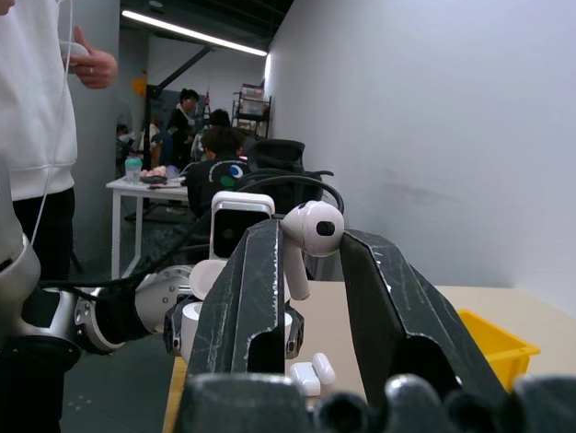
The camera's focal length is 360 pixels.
<question>Report the depth value at the surface at x=271, y=211. Tell me briefly.</question>
<answer>26.7 cm or so.</answer>
<question>What is the distance between the camera and the surface at x=32, y=309? Tell me briefly.</question>
<answer>About 32.9 cm from the camera.</answer>
<question>Can you tell me which is farther away, the surface at x=367, y=363 or the surface at x=19, y=20? Tell me briefly.</question>
<answer>The surface at x=19, y=20 is further away.</answer>
<question>How far is the surface at x=361, y=254 away from the surface at x=259, y=240? Tell me briefly.</question>
<answer>~2.3 cm</answer>
<question>What distance is the surface at x=361, y=254 from the camera at? Tell me briefly.</question>
<answer>Maybe 8.1 cm.</answer>
<question>whether the surface at x=28, y=319 is farther from the viewer than the surface at x=259, y=240</question>
<answer>Yep.</answer>
<question>Tell me the distance between the surface at x=19, y=20 and the surface at x=271, y=211. Tell me briefly.</question>
<answer>It comes to 74.7 cm.</answer>
<question>How far do you reckon the surface at x=32, y=309 is from the surface at x=28, y=319? Tell me briefly.</question>
<answer>roughly 1.0 cm</answer>
